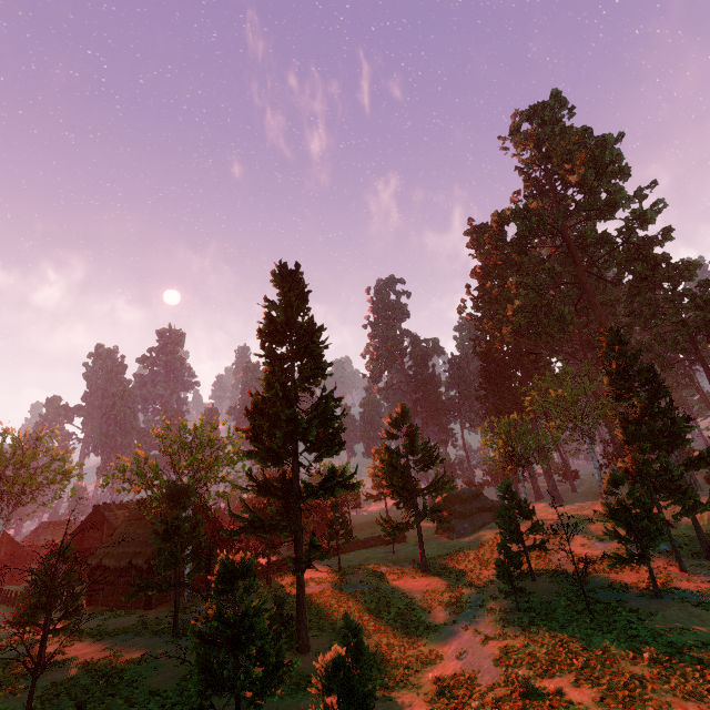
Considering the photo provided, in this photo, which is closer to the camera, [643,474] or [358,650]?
[358,650]

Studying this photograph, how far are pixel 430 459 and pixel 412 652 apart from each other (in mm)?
14467

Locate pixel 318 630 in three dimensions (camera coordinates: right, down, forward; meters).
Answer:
(-2.25, 17.19, 22.14)

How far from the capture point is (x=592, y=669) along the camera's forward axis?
13.4 meters

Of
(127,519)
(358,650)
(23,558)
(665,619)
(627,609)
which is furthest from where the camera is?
(23,558)

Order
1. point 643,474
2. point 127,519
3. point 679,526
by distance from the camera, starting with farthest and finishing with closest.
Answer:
point 127,519 > point 679,526 > point 643,474

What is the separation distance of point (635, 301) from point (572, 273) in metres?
8.77

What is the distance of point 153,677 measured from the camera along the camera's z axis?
1702cm

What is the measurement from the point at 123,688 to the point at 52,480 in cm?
2853

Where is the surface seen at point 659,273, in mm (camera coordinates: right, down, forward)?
(35465, -9496, 41344)

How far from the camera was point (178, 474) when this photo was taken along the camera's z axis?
28.8m

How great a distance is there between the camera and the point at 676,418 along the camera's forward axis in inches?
928

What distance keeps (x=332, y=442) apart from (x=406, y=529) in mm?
12330

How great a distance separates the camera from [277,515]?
23594 millimetres

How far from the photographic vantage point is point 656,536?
18109mm

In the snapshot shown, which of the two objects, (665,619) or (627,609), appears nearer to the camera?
(665,619)

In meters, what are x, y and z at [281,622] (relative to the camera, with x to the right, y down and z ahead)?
(-3.69, 13.38, 17.73)

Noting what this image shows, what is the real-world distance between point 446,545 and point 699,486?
23.3 m

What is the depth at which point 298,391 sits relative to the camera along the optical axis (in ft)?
79.9

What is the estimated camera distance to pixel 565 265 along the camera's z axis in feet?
175

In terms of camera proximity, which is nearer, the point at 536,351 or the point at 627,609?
the point at 627,609

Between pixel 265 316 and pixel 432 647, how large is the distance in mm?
21904

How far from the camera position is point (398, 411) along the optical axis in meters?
32.8
